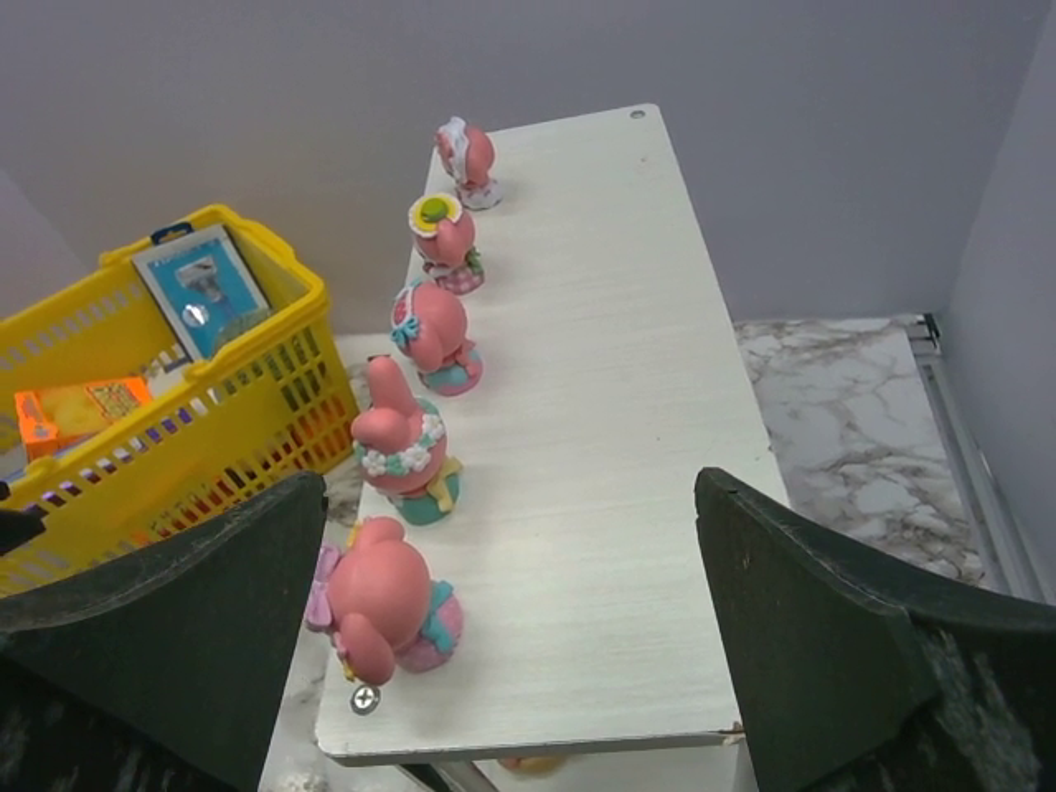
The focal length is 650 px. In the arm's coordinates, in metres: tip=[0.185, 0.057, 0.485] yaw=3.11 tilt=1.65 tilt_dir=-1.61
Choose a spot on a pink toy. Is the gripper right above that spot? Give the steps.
Pink toy: pixel (431, 322)
Going straight down, the gripper lands at: (580, 692)
Offset right in the image: about -0.059 m
Offset up in the image: about 0.165 m
Image right, in the arm's axes = (cos(yaw), sin(yaw)) = (cos(3.11), sin(3.11)) = (-1.000, 0.032)
Image up, in the arm's axes = (-sin(yaw), cos(yaw)) = (-0.032, -1.000)
Move = offset right * image right + offset up * image up = -0.059 * (-1.000, 0.032) + 0.165 * (-0.032, -1.000) = (0.054, -0.167) m
New position = tip + move = (0.185, 0.057) + (0.054, -0.167) = (0.239, -0.110) m
Length of the move = sqrt(0.054^2 + (-0.167)^2) = 0.176 m
Lined up (within 0.02 m)? 0.176 >= 0.02, so no
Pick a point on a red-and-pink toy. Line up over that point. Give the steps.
Red-and-pink toy: pixel (464, 147)
Going straight down, the gripper lands at: (580, 692)
Offset right in the image: about -0.053 m
Offset up in the image: about 0.347 m
Image right, in the arm's axes = (cos(yaw), sin(yaw)) = (cos(3.11), sin(3.11)) = (-1.000, 0.032)
Image up, in the arm's axes = (-sin(yaw), cos(yaw)) = (-0.032, -1.000)
Move = offset right * image right + offset up * image up = -0.053 * (-1.000, 0.032) + 0.347 * (-0.032, -1.000) = (0.042, -0.349) m
New position = tip + move = (0.185, 0.057) + (0.042, -0.349) = (0.227, -0.292) m
Length of the move = sqrt(0.042^2 + (-0.349)^2) = 0.352 m
Lined up before the move (within 0.02 m)? 0.352 >= 0.02, so no
